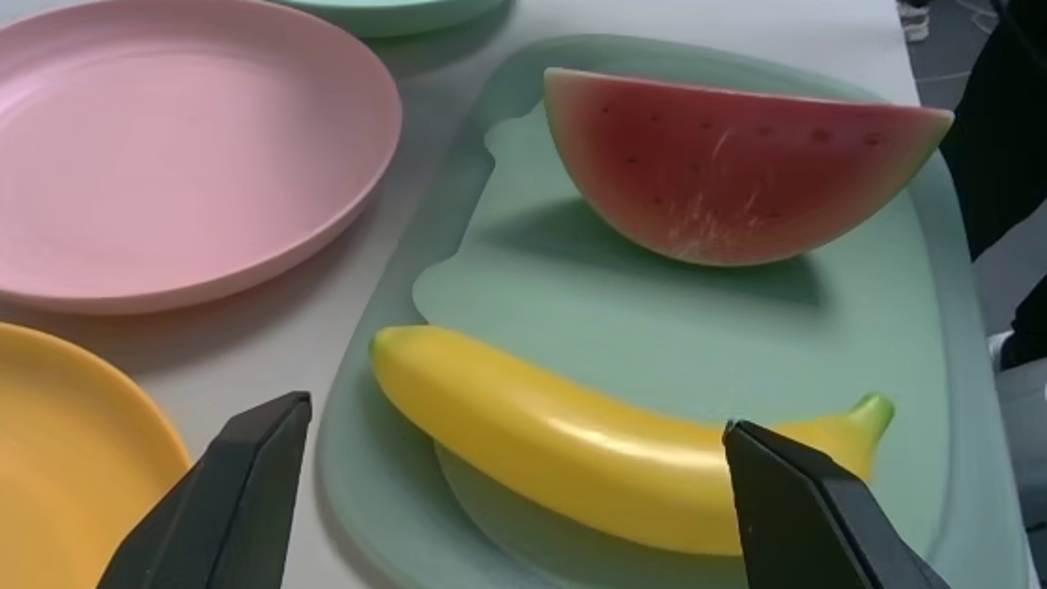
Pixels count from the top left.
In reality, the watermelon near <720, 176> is 6 centimetres wide.
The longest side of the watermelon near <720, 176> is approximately 12 centimetres.
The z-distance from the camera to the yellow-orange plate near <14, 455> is 23 centimetres.
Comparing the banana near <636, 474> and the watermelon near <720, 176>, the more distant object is the watermelon.
